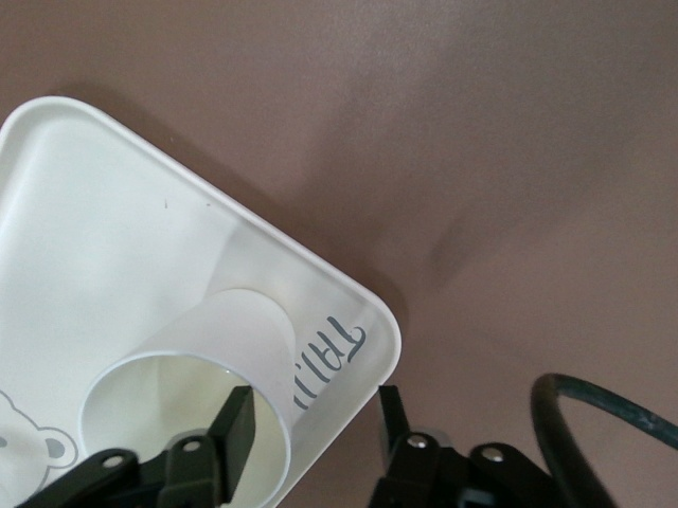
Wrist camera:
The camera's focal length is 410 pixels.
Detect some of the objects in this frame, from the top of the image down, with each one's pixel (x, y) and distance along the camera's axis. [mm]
white tray: [106, 239], 211 mm
white cup: [176, 382], 201 mm

